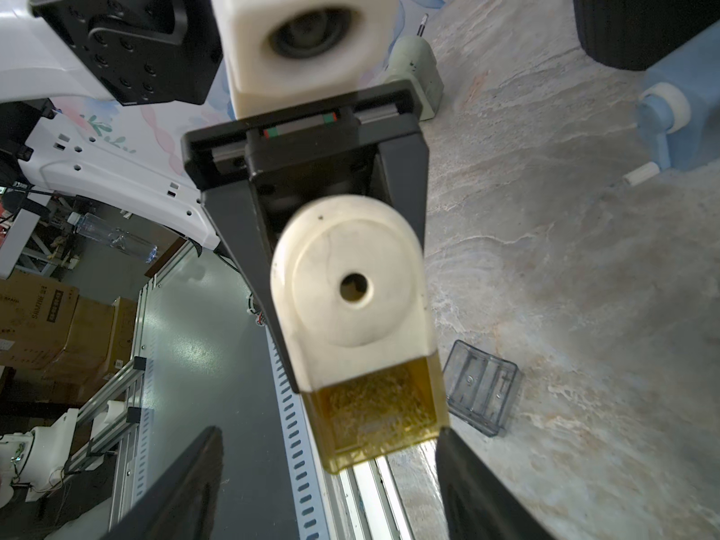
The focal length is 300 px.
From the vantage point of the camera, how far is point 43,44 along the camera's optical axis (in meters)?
0.154

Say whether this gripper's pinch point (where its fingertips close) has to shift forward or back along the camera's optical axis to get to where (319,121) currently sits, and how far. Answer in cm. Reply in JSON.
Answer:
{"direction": "forward", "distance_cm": 2.5}

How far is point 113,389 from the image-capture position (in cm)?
66.7

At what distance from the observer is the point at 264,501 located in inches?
14.44

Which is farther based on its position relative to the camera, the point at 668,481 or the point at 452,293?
the point at 452,293

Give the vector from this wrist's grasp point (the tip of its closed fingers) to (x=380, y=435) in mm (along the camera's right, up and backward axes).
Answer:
(14, 0, -5)

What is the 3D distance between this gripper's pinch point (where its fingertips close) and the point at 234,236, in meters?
0.074

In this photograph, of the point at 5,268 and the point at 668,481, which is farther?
the point at 5,268

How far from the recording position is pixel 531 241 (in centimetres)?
31.7

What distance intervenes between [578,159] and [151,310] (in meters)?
0.890

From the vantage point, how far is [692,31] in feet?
0.895

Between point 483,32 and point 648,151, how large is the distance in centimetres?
28.7

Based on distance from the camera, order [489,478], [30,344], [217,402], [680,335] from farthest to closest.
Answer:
[30,344] → [217,402] → [680,335] → [489,478]

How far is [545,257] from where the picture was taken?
12.01 inches

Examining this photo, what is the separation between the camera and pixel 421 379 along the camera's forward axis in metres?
0.100

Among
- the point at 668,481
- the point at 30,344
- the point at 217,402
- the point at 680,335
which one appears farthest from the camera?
the point at 30,344

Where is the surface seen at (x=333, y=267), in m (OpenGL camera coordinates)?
(-0.008, 0.001, -0.082)

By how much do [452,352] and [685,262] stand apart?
186 mm

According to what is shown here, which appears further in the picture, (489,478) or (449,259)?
(449,259)

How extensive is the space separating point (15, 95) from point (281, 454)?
0.411 meters

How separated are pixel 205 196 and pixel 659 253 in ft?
1.091

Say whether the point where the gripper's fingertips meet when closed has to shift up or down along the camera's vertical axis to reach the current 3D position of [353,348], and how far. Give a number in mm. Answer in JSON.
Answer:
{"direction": "up", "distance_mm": 29}

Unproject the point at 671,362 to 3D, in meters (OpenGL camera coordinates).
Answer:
(0.220, -0.062, -0.237)

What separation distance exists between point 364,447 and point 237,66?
0.346 feet

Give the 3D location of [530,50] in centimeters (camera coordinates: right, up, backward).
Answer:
(21.1, 25.7, -40.0)

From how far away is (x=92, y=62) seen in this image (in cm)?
15.7

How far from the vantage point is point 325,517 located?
320 mm
